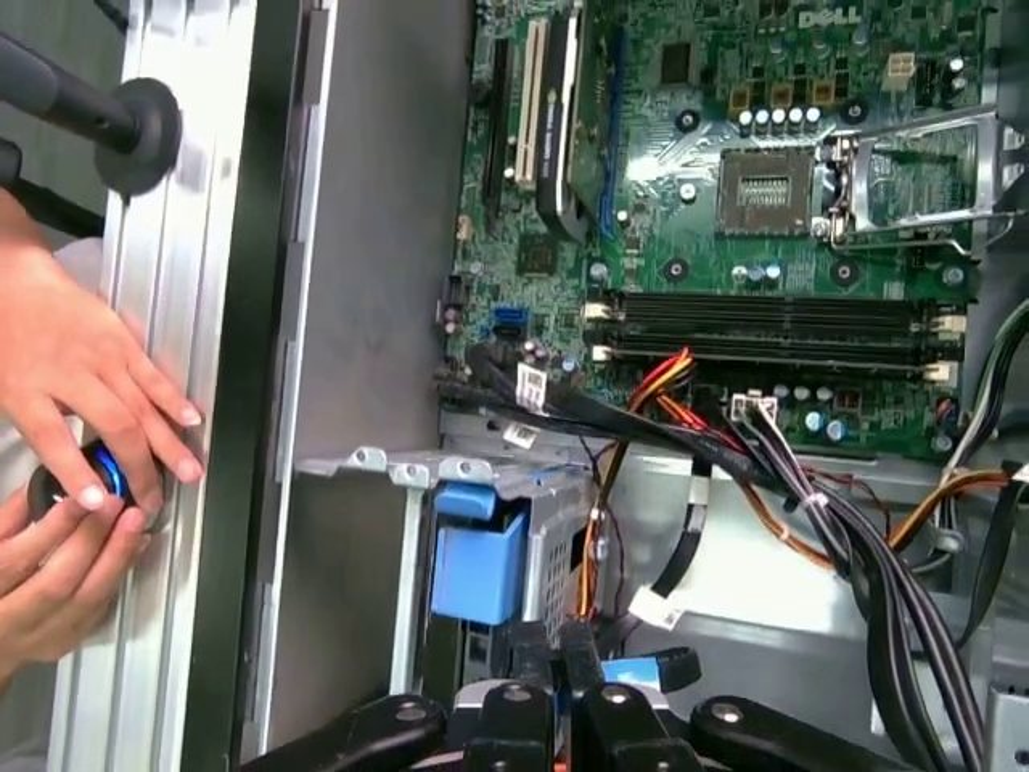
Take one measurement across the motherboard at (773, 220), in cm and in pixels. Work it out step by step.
Physical size ~ 23.8 cm
Endpoints: (461, 205), (973, 231)
Size in the image = sqrt((973 - 461)**2 + (231 - 205)**2) = 513 px
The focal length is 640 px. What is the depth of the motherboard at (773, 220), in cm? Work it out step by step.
Distance from the camera = focal length * physical size / size in the image = 640 * 23.8 / 513 = 29.7 cm
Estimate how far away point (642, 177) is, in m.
0.320
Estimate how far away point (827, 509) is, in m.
0.232
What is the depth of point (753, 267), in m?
0.294
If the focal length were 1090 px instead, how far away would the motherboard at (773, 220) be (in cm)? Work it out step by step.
Distance from the camera = focal length * physical size / size in the image = 1090 * 23.8 / 513 = 50.6 cm
